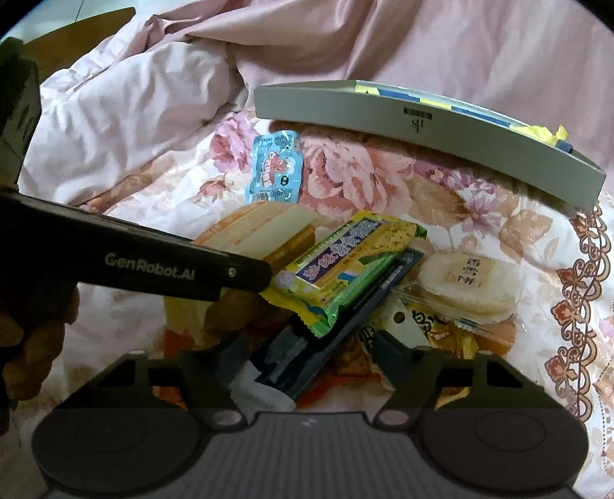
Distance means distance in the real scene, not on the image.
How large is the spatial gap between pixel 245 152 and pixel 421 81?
370mm

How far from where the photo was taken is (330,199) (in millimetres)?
280

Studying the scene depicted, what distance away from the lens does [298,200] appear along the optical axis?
0.946 feet

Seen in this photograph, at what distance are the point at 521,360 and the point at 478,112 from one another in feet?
1.24

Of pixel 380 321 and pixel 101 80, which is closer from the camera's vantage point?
pixel 380 321

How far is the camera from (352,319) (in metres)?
0.16

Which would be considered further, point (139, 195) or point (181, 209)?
point (139, 195)

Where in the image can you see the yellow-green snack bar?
(345, 265)

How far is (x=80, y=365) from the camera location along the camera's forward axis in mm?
151

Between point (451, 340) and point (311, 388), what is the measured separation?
0.09m

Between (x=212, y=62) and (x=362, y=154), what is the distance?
317 mm

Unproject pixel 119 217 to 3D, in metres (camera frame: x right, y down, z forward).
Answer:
(-0.231, -0.058, 0.282)

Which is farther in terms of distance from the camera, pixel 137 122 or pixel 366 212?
pixel 137 122

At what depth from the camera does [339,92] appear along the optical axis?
21.5 centimetres

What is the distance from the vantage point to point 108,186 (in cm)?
29.8

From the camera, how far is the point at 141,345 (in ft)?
0.57

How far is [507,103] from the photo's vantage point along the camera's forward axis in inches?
13.85

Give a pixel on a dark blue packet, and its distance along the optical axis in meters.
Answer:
(345, 326), 0.154 meters

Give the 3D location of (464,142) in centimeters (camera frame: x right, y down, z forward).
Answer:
(11.8, -9.6, 18.1)

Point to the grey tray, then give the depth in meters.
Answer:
(422,134), 0.199 meters
